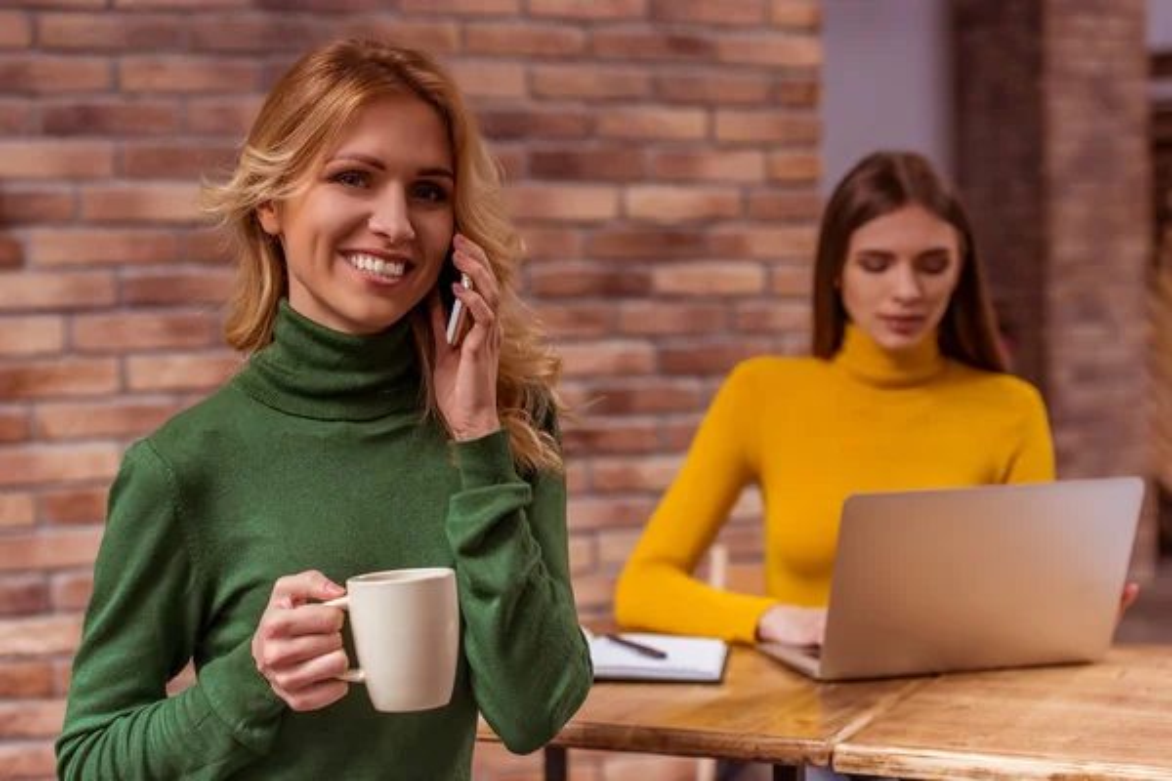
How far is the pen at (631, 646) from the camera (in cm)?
289.7
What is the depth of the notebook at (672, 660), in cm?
285.9
